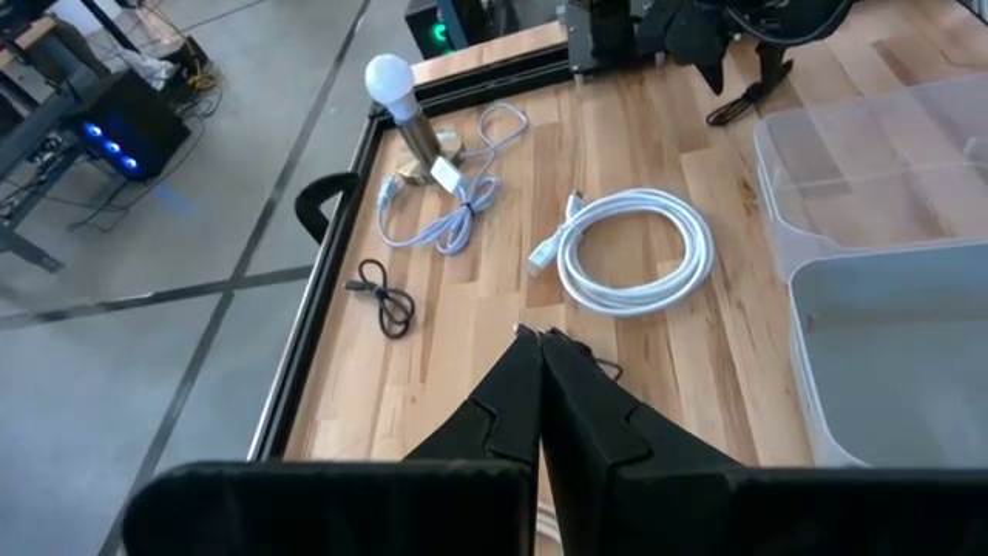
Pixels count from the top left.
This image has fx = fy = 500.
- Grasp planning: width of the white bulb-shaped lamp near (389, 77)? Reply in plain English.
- The span of the white bulb-shaped lamp near (389, 77) from edge to edge is 52 millimetres.
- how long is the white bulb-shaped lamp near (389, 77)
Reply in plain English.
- At full length, the white bulb-shaped lamp near (389, 77) measures close to 77 millimetres.
